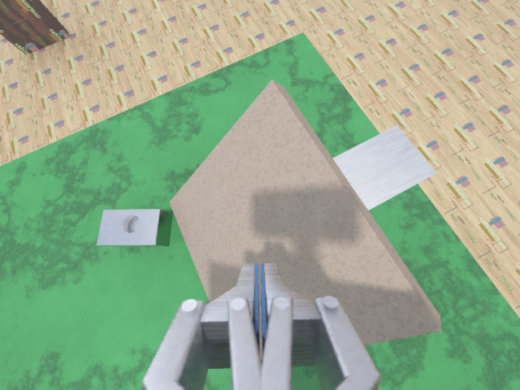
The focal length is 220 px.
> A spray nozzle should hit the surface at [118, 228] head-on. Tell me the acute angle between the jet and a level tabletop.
approximately 90 degrees
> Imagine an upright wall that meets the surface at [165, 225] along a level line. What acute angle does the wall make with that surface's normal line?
approximately 90 degrees
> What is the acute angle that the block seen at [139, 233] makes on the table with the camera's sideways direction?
approximately 0 degrees
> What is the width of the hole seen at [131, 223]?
approximately 1.8 cm
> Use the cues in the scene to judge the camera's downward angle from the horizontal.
approximately 73 degrees
